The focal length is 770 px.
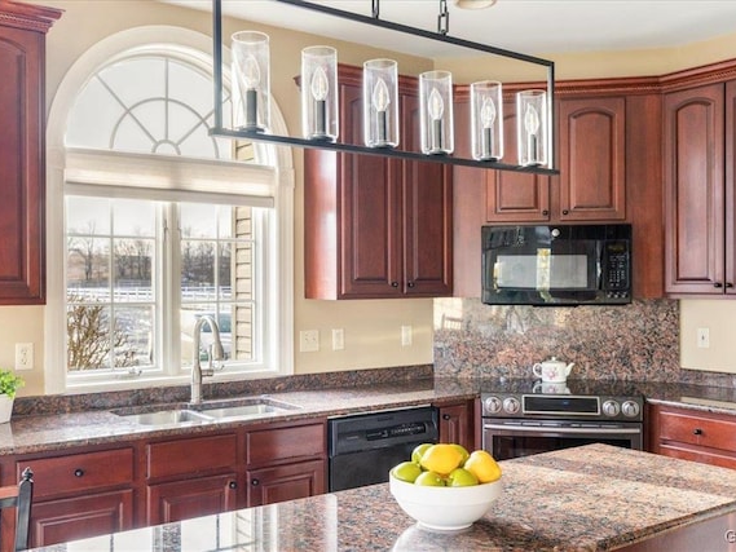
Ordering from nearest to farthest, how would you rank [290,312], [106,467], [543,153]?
[543,153] < [106,467] < [290,312]

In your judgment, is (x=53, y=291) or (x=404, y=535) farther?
(x=53, y=291)

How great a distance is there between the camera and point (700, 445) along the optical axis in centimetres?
351

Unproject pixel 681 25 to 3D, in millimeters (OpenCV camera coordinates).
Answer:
(1558, -1249, 3859)

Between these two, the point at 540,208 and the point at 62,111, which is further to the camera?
the point at 540,208

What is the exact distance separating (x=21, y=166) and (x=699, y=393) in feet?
10.6

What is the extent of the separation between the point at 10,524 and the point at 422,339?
8.26ft

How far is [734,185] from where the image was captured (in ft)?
12.3

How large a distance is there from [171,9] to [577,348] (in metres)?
2.79

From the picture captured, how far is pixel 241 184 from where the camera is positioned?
3.81 m

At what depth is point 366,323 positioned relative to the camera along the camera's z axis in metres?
4.28

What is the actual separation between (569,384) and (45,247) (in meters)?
2.69

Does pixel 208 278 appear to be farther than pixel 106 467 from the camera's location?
Yes

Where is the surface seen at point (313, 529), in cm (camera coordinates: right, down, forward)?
(-12, 58, 176)

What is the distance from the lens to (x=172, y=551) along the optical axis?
1596mm

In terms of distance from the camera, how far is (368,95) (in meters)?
1.93

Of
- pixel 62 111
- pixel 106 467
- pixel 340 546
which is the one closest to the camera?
pixel 340 546

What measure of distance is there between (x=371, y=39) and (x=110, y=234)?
5.72 feet

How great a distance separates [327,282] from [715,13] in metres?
2.26

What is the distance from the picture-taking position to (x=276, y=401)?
3563 mm

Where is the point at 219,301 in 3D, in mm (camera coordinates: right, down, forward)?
(-743, 129, 3837)

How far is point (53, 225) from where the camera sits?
325 centimetres

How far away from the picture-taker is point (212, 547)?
5.33 ft
